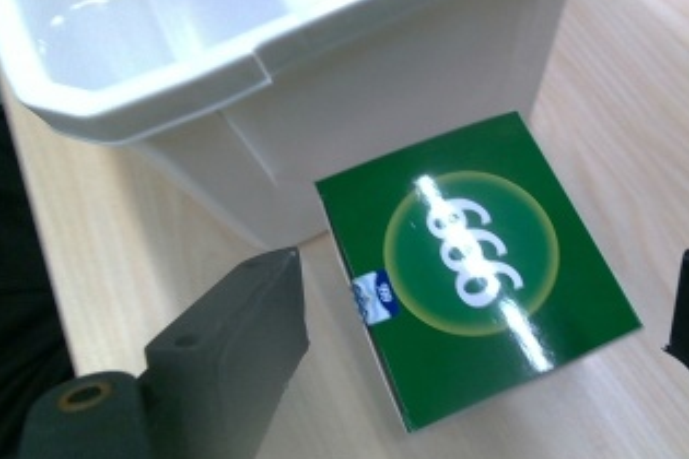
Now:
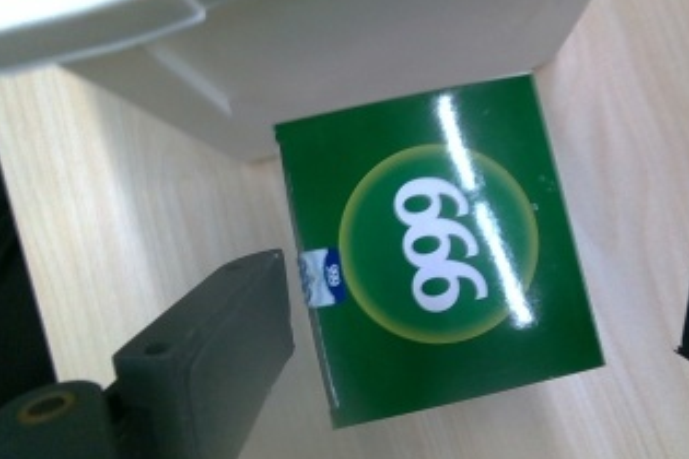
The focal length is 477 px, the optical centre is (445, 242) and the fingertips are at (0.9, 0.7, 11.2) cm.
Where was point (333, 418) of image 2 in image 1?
[404, 422]
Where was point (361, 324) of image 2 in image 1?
[416, 329]
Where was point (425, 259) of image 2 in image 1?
[462, 263]
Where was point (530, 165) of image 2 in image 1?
[535, 177]
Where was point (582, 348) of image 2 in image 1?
[619, 319]
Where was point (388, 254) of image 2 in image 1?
[429, 265]
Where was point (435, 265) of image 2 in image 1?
[472, 267]
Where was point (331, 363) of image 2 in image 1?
[393, 372]
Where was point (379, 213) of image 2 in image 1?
[416, 233]
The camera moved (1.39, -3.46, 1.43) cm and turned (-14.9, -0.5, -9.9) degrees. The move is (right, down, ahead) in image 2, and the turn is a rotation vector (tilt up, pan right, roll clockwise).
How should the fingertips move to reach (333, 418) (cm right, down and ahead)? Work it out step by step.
Same point in image 1: (404, 422)
Lens distortion: small
With the camera's turn undone = (404, 422) rotated by (14.9, 0.5, 9.9) degrees = (392, 282)
Shift in y = 282 - 418 = -136 px
Pixels from centre = 282 - 242 = 40 px
Depth = (focal length × move down - pixels from centre × move ahead) / shift = (477 × (-3.46) - 40 × 1.43) / (-136) = (-1650.42 - 57.2) / (-136) = -1707.62 / (-136) = 12.6 cm
Right of the camera = (x - centre x) × depth / focal length = (333 - 445) × 12.6 / 477 = -3.0 cm
Down from the camera = (y - centre y) × depth / focal length = (418 - 242) × 12.6 / 477 = 4.6 cm
Offset = (right, down, depth) - fingertips = (-3.0, 4.6, 12.6) - (0.9, 0.7, 11.2) = (-3.9, 3.9, 1.4) cm
Is that point where the fingertips would close? no
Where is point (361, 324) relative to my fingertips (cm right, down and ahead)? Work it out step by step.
Same point in image 1: (416, 329)
Lens distortion: small
With the camera's turn undone = (416, 329) rotated by (14.9, 0.5, 9.9) degrees = (417, 199)
Shift in y = 199 - 324 = -125 px
Pixels from centre = 199 - 242 = -43 px
Depth = (focal length × move down - pixels from centre × move ahead) / shift = (477 × (-3.46) - (-43) × 1.43) / (-125) = (-1650.42 - (-61.49)) / (-125) = -1588.93 / (-125) = 12.7 cm
Right of the camera = (x - centre x) × depth / focal length = (361 - 445) × 12.7 / 477 = -2.2 cm
Down from the camera = (y - centre y) × depth / focal length = (324 - 242) × 12.7 / 477 = 2.2 cm
Offset = (right, down, depth) - fingertips = (-2.2, 2.2, 12.7) - (0.9, 0.7, 11.2) = (-3.1, 1.5, 1.5) cm
Is that point where the fingertips would close? no
